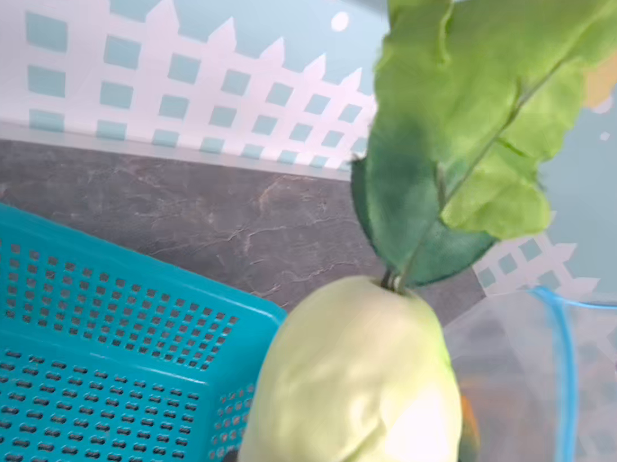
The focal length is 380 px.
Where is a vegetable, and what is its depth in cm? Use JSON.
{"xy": [347, 445], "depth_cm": 6.4}
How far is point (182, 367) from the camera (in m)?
0.336
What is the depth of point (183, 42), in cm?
39.2
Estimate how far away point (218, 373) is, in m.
0.345
